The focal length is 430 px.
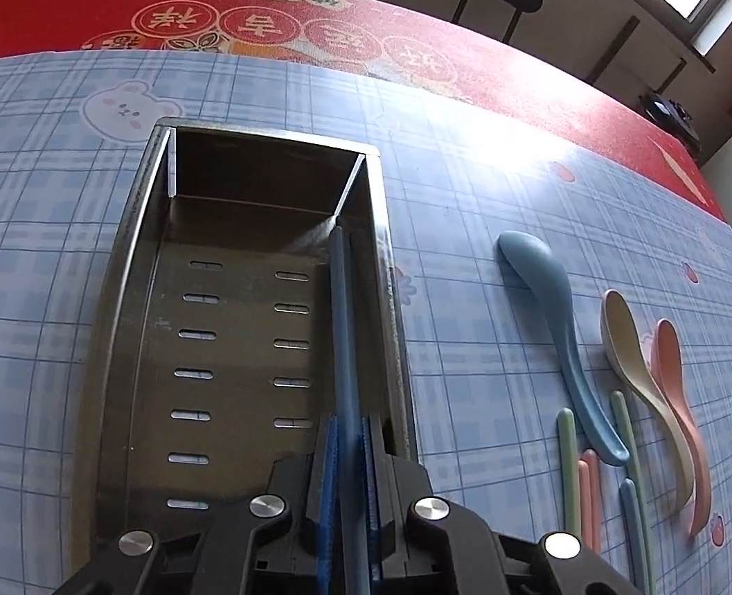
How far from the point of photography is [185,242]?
0.562 ft

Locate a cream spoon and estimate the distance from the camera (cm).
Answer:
(631, 359), 21.8 cm

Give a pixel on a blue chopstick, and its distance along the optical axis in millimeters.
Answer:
(346, 339), 143 millimeters

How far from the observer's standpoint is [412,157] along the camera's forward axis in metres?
0.254

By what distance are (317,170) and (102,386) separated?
4.90 inches

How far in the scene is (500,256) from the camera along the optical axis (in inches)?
9.25

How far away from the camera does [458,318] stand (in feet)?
0.661

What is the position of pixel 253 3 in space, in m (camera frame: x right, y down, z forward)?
(-0.099, -0.274, 0.316)

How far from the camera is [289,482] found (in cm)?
8.6

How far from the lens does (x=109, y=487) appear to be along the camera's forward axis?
0.315 ft

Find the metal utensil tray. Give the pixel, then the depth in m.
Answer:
(129, 298), 0.122 m

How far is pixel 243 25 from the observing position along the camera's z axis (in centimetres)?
28.7

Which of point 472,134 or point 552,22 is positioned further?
point 552,22

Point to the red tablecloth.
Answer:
(3, 20)

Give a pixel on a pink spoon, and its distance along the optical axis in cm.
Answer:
[680,395], 22.1 cm

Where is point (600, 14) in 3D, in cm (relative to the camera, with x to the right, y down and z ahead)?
(77.9, -93.5, 101.3)

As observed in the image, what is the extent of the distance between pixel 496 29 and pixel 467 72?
3.091 ft

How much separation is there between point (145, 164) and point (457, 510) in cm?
14.8

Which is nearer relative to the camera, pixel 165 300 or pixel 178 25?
pixel 165 300

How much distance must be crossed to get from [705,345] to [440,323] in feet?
0.930

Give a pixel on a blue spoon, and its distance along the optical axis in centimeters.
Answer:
(555, 296), 21.3 centimeters

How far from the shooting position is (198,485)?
0.415ft

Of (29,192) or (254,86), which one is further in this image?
(254,86)
